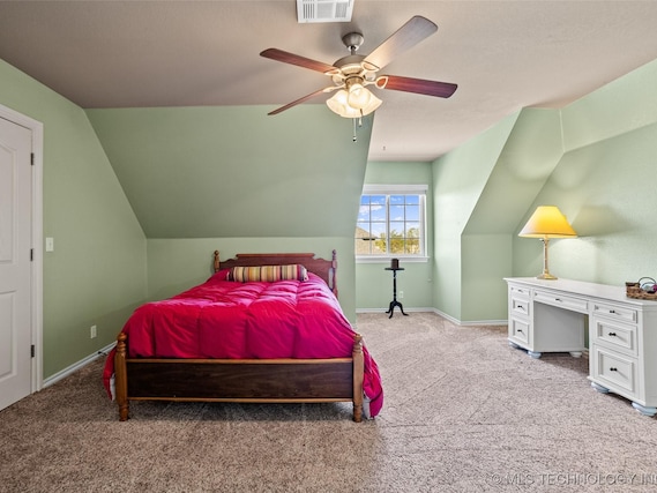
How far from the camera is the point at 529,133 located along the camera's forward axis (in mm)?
3412

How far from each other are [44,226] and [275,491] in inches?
101

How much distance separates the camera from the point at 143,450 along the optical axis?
6.10 feet

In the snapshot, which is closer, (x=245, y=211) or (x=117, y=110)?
(x=117, y=110)

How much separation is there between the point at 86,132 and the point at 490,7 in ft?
11.1

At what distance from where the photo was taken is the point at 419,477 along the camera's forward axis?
163 centimetres

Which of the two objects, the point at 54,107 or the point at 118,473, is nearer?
the point at 118,473

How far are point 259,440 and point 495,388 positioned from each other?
178 centimetres

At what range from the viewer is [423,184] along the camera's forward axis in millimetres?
5244

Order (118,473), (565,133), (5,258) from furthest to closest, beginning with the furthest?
(565,133) > (5,258) > (118,473)

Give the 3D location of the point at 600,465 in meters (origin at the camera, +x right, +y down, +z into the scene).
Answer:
(1.36, 1.10, 1.70)

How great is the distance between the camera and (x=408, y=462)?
5.70 feet

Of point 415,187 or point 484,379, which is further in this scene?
point 415,187

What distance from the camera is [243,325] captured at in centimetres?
218

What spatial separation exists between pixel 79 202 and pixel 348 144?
8.27 ft

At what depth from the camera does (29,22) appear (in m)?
1.93

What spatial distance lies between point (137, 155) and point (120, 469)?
2.80 m

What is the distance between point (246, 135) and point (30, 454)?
9.03 feet

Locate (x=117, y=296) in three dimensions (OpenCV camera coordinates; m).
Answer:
(-2.21, 0.52, 3.62)

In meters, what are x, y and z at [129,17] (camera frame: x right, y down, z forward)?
(-1.08, -1.25, 1.88)

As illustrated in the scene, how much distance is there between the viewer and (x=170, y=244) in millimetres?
4200

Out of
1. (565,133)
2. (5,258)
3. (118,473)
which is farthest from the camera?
(565,133)

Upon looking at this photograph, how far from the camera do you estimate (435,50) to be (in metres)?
2.19
